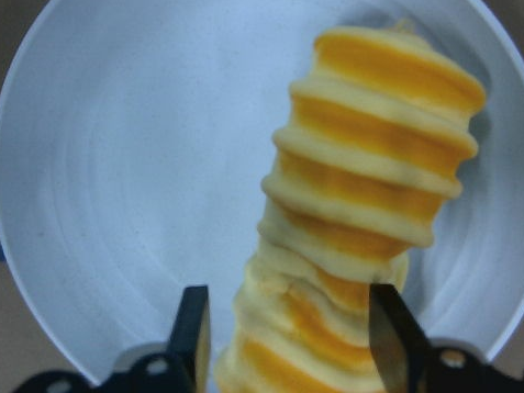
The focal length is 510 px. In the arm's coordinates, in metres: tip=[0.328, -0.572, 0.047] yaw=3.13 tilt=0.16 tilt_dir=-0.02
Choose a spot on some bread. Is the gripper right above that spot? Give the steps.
Bread: pixel (368, 163)
Going straight down, the gripper lands at: (288, 313)
Error right in the image ≈ 0.024 m
Error up in the image ≈ 0.047 m
Image right, in the arm's axes = (cos(yaw), sin(yaw)) = (cos(3.13), sin(3.13)) = (-1.000, 0.012)
Image up, in the arm's axes = (-sin(yaw), cos(yaw)) = (-0.012, -1.000)
Move = error right * image right + error up * image up = 0.024 * (-1.000, 0.012) + 0.047 * (-0.012, -1.000) = (-0.025, -0.047) m
Goal = tip + move = (0.328, -0.572) + (-0.025, -0.047) = (0.303, -0.619) m
Distance to move = sqrt((-0.025)^2 + (-0.047)^2) = 0.053 m
Lined up (within 0.02 m)? 0.053 >= 0.02, so no
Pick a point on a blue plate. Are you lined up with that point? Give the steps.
Blue plate: pixel (138, 150)
Going straight down, the gripper lands at: (288, 313)
Error right in the image ≈ -0.065 m
Error up in the image ≈ 0.044 m
Image right, in the arm's axes = (cos(yaw), sin(yaw)) = (cos(3.13), sin(3.13)) = (-1.000, 0.012)
Image up, in the arm's axes = (-sin(yaw), cos(yaw)) = (-0.012, -1.000)
Move = error right * image right + error up * image up = -0.065 * (-1.000, 0.012) + 0.044 * (-0.012, -1.000) = (0.064, -0.045) m
Goal = tip + move = (0.328, -0.572) + (0.064, -0.045) = (0.392, -0.617) m
Distance to move = sqrt(0.064^2 + (-0.045)^2) = 0.078 m
Lined up (within 0.02 m)? 0.078 >= 0.02, so no
